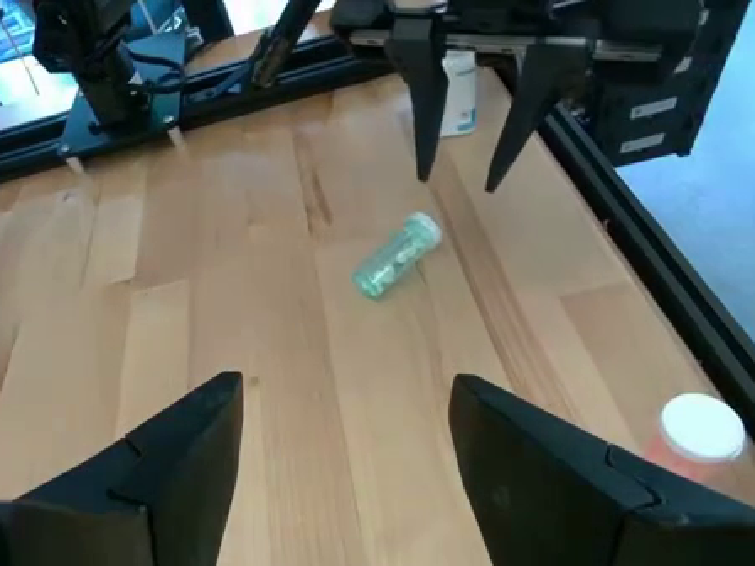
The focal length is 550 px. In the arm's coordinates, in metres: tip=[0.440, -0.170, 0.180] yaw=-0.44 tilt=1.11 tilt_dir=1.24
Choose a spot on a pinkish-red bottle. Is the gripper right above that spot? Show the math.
Pinkish-red bottle: pixel (700, 432)
Going straight down, the gripper lands: below the picture
Gap right in the picture ≈ 0.120 m
Gap up in the picture ≈ 0.044 m
Picture right, in the arm's axes = (cos(yaw), sin(yaw)) = (cos(-0.44), sin(-0.44)) = (0.905, -0.426)
Picture up, in the arm's axes = (-sin(yaw), cos(yaw)) = (0.426, 0.905)
Move = gap right · picture right + gap up · picture up = 0.120 · (0.905, -0.426) + 0.044 · (0.426, 0.905) = (0.127, -0.011) m
New position = tip + move = (0.440, -0.170) + (0.127, -0.011) = (0.567, -0.181) m
Distance to move = √(0.127² + (-0.011)²) = 0.127 m
Lined up (within 0.02 m)? 0.127 ≥ 0.02, so no
